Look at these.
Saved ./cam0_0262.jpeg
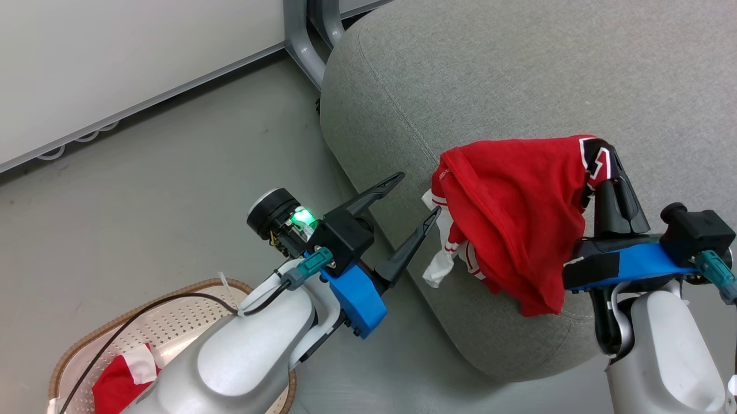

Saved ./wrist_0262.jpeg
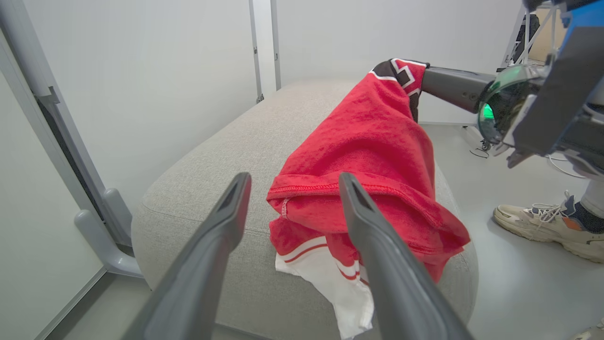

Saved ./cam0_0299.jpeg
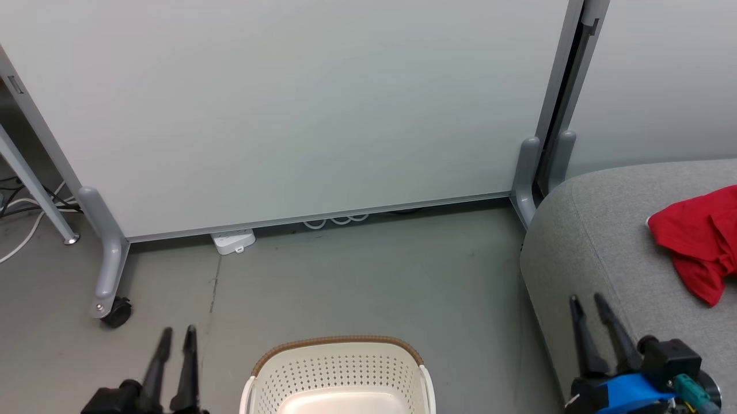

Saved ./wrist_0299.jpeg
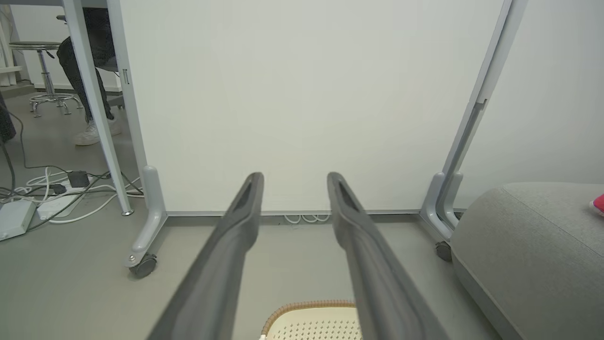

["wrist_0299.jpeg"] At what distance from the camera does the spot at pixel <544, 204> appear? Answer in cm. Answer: 46.4 centimeters
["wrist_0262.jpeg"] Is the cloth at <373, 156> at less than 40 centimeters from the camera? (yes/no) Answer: yes
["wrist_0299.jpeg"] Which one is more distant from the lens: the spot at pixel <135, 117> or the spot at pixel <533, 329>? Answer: the spot at pixel <135, 117>
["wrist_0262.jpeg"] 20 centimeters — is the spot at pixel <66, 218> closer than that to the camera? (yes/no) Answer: no
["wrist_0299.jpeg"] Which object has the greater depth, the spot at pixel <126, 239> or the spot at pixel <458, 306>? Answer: the spot at pixel <126, 239>
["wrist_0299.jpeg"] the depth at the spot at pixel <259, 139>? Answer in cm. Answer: 67.4 centimeters
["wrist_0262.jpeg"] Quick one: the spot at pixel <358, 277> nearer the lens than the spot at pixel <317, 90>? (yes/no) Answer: yes
